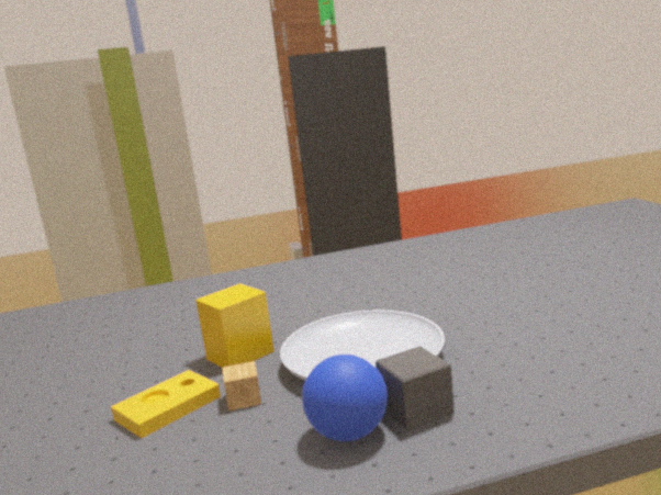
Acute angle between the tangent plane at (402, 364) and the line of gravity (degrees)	90
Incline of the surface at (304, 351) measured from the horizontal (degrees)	23
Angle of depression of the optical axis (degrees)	16
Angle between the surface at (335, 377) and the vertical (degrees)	57
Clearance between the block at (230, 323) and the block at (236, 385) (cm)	4.0
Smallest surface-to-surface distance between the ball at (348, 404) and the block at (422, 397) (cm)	0.5
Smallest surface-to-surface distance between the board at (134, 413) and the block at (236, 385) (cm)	0.5
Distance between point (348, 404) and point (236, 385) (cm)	11.5
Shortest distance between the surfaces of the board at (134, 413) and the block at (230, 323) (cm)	3.0
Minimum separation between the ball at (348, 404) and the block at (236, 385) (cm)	5.5
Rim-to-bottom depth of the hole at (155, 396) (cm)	0.4
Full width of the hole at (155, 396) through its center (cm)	2.1
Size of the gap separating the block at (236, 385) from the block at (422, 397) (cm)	9.1
